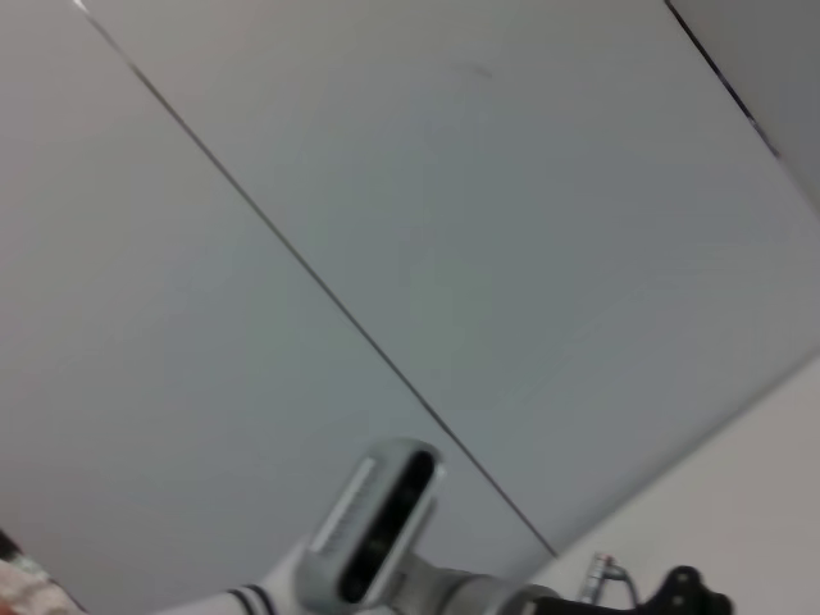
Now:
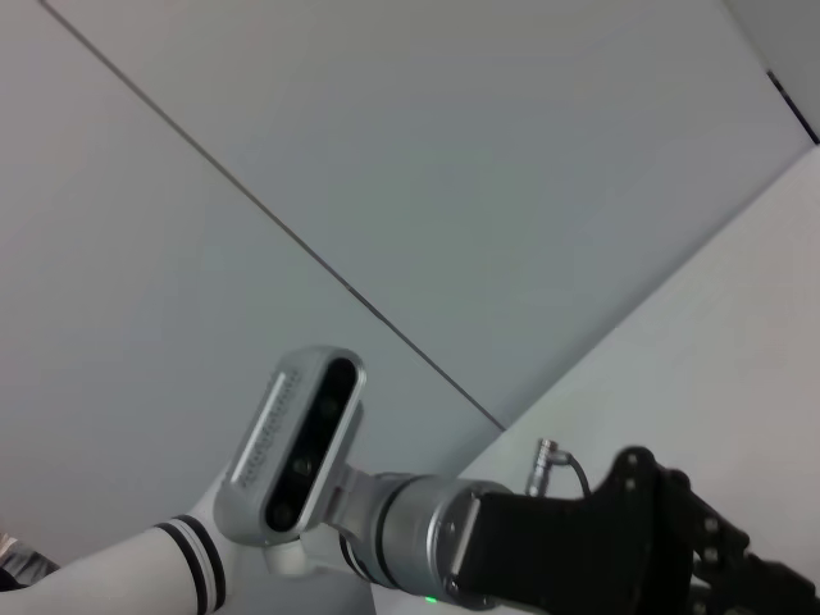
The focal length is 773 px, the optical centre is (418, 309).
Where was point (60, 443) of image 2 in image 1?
[130, 509]
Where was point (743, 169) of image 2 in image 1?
[795, 306]
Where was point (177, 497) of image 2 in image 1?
[228, 574]
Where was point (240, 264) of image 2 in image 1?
[312, 355]
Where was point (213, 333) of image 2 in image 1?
[281, 417]
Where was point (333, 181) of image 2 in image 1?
[404, 286]
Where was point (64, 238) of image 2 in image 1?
[162, 319]
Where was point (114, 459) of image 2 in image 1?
[176, 529]
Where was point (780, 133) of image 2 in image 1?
out of view
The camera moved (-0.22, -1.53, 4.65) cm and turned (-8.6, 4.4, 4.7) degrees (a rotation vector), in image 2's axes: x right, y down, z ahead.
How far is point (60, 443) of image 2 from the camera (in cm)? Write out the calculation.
Match in image 1: (130, 509)
Lens distortion: small
Corrected for the turn = (130, 509) rotated by (8.6, -4.4, -4.7) degrees = (83, 418)
Disparity in y = 418 - 443 = -25 px
Pixels from centre = 418 - 309 = 109 px
Depth = (focal length * move down - pixels from centre * move ahead) / disparity = (773 * (-1.53) - 109 * 4.65) / (-25) = (-1182.69 - 506.85) / (-25) = -1689.54 / (-25) = 67.6 cm
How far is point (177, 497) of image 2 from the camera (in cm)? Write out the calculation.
Match in image 1: (228, 574)
Lens distortion: small
Corrected for the turn = (228, 574) rotated by (8.6, -4.4, -4.7) degrees = (190, 470)
Disparity in y = 470 - 497 = -27 px
Pixels from centre = 470 - 309 = 161 px
Depth = (focal length * move down - pixels from centre * move ahead) / disparity = (773 * (-1.53) - 161 * 4.65) / (-27) = (-1182.69 - 748.65) / (-27) = -1931.34 / (-27) = 71.5 cm
